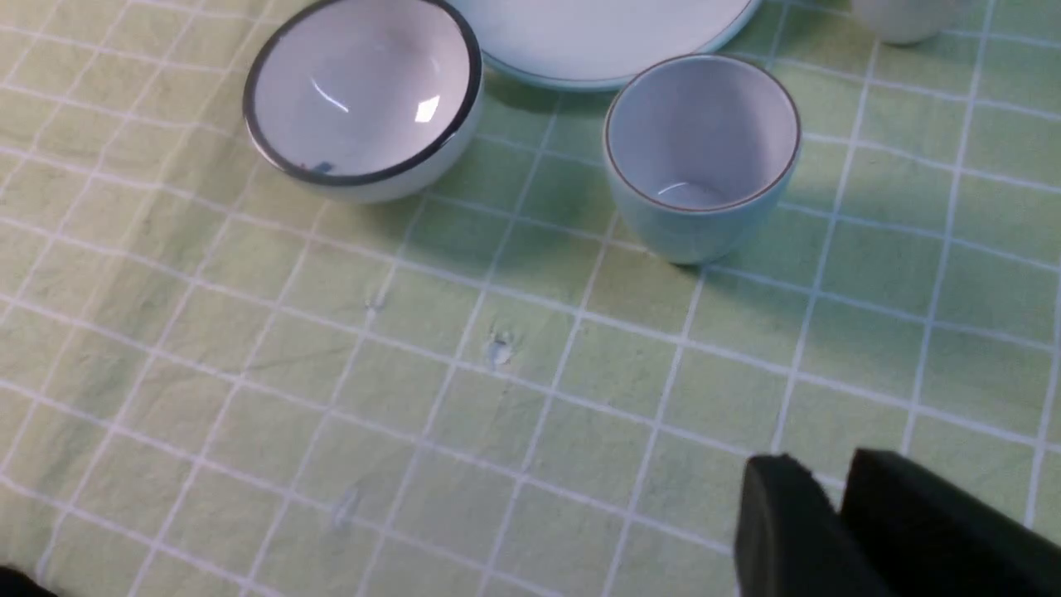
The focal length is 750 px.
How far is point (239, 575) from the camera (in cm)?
32.4
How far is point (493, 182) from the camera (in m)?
0.380
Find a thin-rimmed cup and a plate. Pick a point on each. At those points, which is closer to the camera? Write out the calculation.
Thin-rimmed cup: pixel (701, 123), depth ≈ 32.6 cm
Plate: pixel (569, 44), depth ≈ 39.6 cm
Compare the depths: 32.6 < 39.6
Answer: thin-rimmed cup
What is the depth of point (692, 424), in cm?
32.1
